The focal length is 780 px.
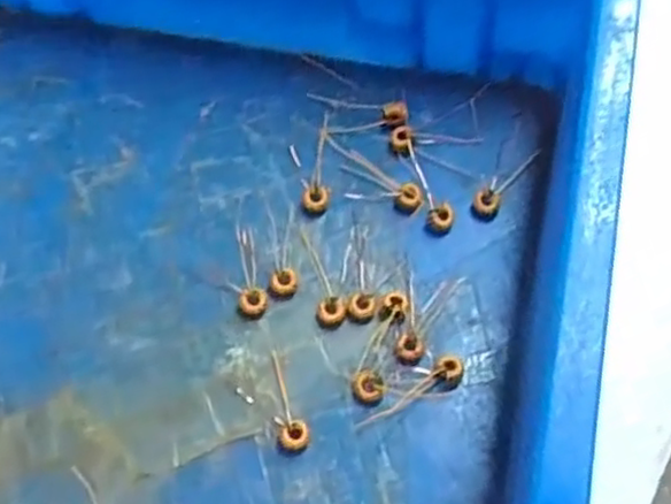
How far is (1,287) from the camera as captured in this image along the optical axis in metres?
0.336

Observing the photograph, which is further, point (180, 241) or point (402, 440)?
point (180, 241)

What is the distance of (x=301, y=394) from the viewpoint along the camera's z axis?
30.3 cm

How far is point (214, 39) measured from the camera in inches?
15.15

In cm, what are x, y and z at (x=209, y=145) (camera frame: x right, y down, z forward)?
(-5.7, -4.8, 35.7)

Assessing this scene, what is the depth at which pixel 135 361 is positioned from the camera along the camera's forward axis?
314 millimetres

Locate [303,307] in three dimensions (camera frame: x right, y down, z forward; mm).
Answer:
(-13, 23, 317)

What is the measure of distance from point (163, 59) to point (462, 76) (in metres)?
0.144

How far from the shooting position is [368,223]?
331mm

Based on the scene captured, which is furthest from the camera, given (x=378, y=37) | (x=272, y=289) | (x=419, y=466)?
(x=378, y=37)

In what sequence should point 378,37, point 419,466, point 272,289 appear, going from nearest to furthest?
point 419,466
point 272,289
point 378,37

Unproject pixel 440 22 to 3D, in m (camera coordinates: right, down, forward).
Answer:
(0.045, -0.099, 0.333)

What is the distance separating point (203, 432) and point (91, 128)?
0.515 ft

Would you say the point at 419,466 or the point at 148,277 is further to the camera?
the point at 148,277

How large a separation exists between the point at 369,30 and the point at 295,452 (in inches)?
7.37

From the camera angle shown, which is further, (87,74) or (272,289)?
(87,74)

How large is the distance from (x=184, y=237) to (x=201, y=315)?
0.038 metres

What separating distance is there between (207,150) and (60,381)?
0.118 m

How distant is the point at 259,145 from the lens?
1.162 ft

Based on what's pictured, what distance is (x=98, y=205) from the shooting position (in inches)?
13.75

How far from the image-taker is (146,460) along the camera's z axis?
0.298 meters

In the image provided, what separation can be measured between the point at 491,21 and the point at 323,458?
190 mm

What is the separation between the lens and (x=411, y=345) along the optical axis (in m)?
0.300
